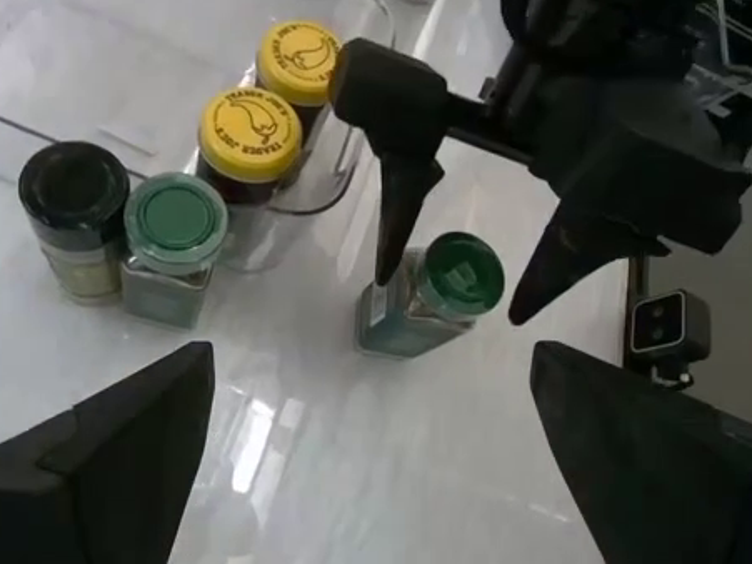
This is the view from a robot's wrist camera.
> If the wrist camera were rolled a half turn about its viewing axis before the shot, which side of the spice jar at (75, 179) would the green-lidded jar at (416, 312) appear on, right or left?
left
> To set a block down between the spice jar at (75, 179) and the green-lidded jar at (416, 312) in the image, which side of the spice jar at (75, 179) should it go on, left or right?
right
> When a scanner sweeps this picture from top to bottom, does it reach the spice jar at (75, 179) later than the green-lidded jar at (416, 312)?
no
